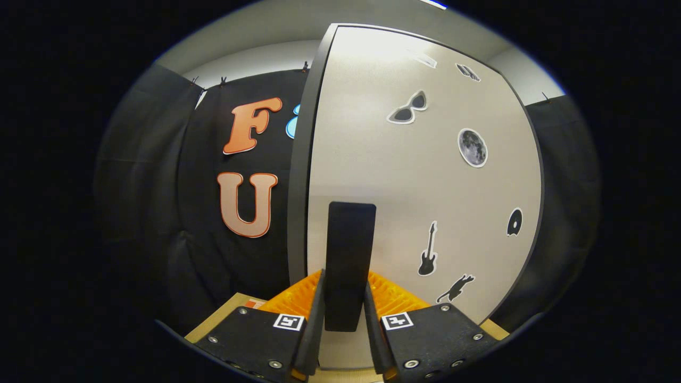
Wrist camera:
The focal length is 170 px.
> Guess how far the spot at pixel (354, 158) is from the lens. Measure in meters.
About 0.143 meters
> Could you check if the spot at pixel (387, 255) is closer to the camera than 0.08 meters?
No
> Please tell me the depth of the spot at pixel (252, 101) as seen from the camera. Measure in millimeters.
About 658 millimeters
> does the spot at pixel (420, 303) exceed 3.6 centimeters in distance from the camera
Yes
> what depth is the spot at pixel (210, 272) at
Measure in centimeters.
About 63.9 centimeters
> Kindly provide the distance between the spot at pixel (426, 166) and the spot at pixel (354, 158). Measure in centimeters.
About 6.5 centimeters
